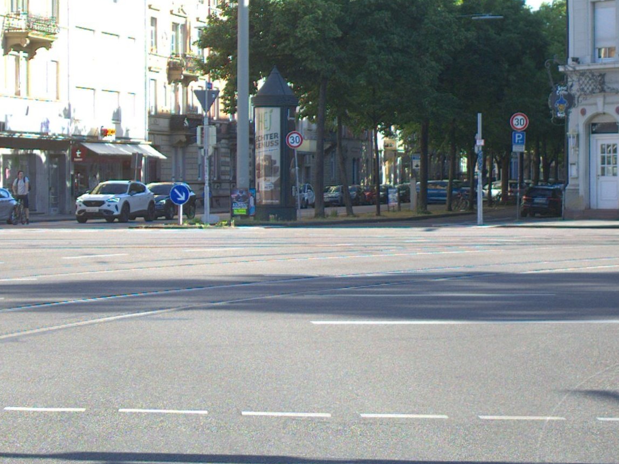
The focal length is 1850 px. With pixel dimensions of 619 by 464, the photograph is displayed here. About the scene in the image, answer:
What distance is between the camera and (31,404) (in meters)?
11.1

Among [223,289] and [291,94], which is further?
[291,94]

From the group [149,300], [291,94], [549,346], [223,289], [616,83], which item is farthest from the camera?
[291,94]

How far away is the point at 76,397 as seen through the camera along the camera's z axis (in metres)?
11.5

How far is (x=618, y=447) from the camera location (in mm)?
10091

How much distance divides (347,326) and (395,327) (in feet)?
1.43

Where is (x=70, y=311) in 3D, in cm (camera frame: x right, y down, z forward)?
(-234, 78, 1805)

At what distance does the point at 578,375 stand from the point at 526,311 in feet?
17.8

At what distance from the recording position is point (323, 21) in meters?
66.0

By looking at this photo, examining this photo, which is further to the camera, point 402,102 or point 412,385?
point 402,102

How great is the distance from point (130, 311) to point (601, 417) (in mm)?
7562

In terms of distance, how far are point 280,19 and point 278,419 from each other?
5850 centimetres

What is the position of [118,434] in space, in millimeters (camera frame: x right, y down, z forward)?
(-1042, 1093, 10058)

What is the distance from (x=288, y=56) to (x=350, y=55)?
3442 millimetres

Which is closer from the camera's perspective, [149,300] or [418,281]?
[149,300]

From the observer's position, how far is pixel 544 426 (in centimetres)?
1083

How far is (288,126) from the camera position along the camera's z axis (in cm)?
6504

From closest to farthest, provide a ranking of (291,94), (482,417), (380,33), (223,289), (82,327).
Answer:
(482,417)
(82,327)
(223,289)
(291,94)
(380,33)

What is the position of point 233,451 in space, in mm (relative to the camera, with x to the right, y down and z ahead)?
(-393, 1123, 9515)

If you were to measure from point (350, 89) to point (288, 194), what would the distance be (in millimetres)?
10471

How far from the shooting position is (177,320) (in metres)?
17.0

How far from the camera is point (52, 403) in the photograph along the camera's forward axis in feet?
36.5

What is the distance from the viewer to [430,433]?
34.2 feet
